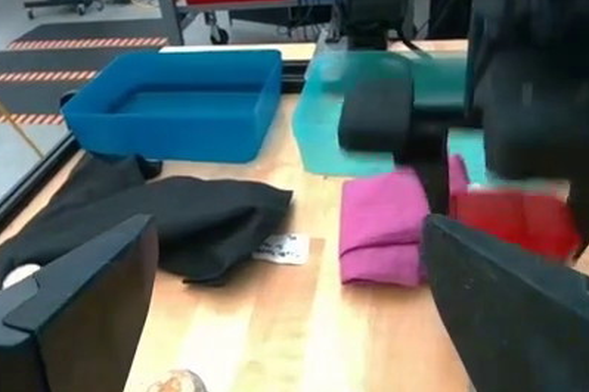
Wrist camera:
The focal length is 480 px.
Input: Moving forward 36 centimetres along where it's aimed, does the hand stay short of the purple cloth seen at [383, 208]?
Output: No.
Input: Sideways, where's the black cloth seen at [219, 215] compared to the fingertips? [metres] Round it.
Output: Left 0.03 metres.
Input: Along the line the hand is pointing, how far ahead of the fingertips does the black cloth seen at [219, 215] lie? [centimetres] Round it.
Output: ~28 centimetres.
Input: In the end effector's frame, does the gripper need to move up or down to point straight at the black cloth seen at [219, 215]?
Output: Down.
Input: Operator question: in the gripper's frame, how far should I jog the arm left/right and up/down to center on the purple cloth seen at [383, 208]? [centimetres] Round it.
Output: Right 11 centimetres / down 13 centimetres.
